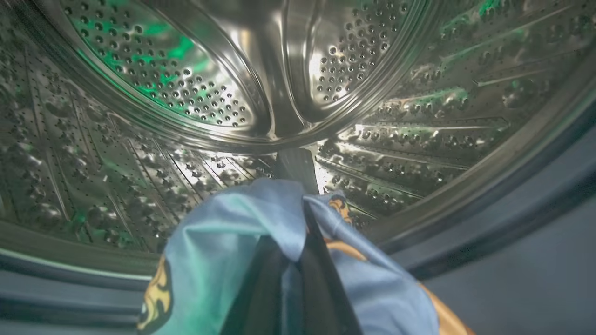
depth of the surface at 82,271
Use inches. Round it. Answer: Looks like 6 inches.
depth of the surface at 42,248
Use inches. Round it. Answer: Looks like 5 inches.
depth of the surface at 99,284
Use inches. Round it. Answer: Looks like 6 inches.
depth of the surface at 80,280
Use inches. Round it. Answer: Looks like 6 inches.
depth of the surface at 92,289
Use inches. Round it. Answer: Looks like 6 inches.
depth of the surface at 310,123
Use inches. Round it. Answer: Looks like 15 inches.
